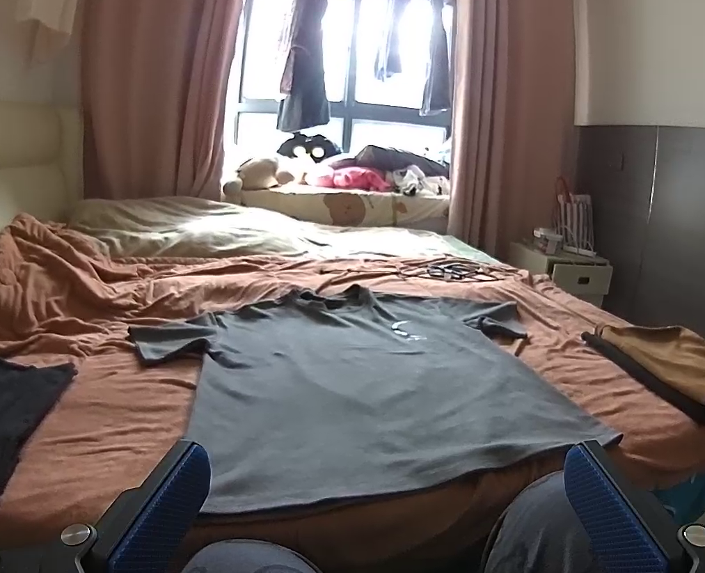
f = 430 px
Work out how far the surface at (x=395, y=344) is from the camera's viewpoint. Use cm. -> 79.1
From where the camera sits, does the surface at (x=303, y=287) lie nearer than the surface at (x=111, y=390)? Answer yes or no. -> no
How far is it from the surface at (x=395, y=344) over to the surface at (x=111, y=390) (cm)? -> 50.7
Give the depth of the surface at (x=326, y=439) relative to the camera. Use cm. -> 49.0
